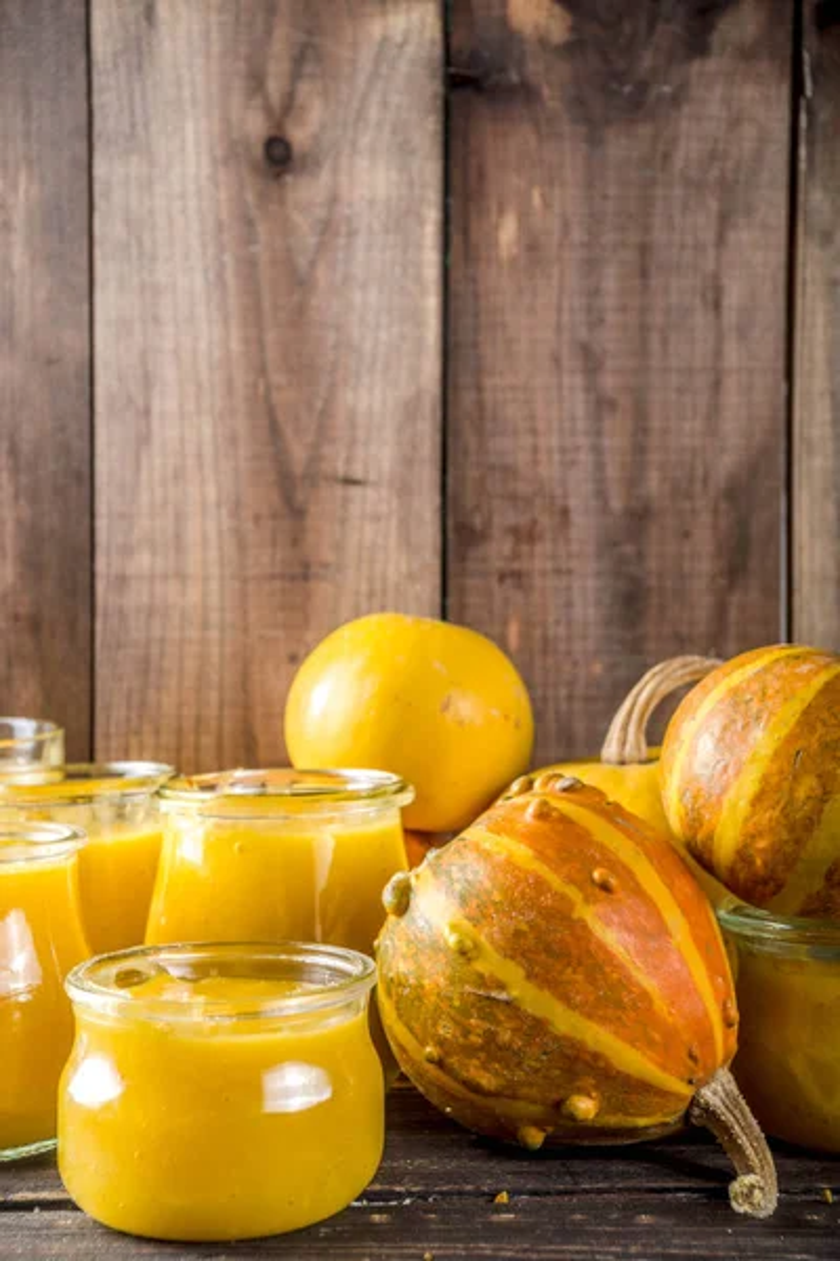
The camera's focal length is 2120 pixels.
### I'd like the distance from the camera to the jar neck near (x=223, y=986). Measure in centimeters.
54.6 centimeters

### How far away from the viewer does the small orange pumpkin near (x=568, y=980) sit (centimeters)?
54.6 centimeters

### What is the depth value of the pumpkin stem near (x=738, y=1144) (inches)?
21.5 inches

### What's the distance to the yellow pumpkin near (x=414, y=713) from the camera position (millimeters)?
691 millimeters

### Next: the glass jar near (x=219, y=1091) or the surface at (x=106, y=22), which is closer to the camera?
The glass jar near (x=219, y=1091)

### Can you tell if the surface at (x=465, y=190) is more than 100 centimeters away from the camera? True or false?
False

